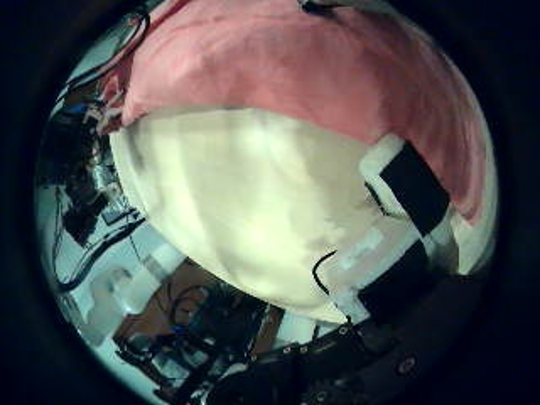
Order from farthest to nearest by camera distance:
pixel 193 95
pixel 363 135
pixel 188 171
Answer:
1. pixel 188 171
2. pixel 193 95
3. pixel 363 135

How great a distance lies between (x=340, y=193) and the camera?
7.8 cm

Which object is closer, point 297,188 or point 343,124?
point 343,124

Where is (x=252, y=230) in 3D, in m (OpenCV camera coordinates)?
(-0.014, 0.033, 0.132)

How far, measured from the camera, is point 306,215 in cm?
9.7

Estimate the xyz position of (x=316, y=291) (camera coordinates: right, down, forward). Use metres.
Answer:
(0.075, 0.135, 0.153)

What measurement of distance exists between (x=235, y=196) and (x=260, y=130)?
0.205 ft

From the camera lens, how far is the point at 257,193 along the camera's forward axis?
104mm

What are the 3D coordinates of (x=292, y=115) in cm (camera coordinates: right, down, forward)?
(1.6, -4.9, 6.5)

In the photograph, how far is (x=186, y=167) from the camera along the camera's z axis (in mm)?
124

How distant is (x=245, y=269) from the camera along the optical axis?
0.192 metres

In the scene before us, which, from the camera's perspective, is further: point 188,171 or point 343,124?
point 188,171

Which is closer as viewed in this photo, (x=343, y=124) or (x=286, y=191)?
(x=343, y=124)

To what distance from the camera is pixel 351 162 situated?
6.6 centimetres

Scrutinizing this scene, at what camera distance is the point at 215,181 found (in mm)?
117

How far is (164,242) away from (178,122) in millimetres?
417

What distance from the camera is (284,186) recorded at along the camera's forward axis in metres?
0.092

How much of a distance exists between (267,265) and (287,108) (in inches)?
6.77

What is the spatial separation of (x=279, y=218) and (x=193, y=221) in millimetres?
143

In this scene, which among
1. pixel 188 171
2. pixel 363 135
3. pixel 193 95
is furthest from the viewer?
pixel 188 171

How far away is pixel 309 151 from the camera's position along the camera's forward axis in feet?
0.239

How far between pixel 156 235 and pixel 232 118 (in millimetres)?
503
